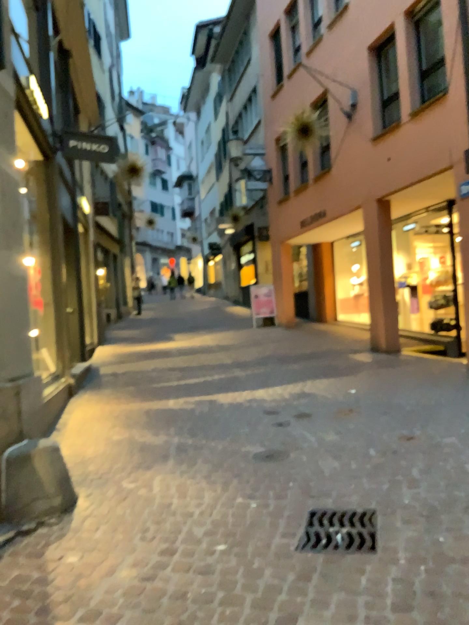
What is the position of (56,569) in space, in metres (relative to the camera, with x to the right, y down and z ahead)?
(-0.83, 1.23, 2.47)

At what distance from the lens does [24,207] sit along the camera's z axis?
3627 millimetres

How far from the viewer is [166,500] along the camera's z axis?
3148mm

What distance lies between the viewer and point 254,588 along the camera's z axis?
219 centimetres

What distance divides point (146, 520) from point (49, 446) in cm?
79

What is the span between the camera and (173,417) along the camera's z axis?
472cm

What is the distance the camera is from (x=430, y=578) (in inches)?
86.7

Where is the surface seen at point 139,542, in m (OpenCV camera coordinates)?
(-0.48, 1.20, 2.67)

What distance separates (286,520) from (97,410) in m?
2.56

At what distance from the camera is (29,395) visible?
341 cm

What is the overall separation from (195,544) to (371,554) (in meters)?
0.85

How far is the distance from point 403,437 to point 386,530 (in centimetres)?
155

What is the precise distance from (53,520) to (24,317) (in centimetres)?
127

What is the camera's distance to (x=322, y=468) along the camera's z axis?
3594 mm

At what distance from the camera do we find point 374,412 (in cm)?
493

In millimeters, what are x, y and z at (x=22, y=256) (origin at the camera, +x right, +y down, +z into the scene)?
(-1402, -327, 3502)

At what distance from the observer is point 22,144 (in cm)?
388
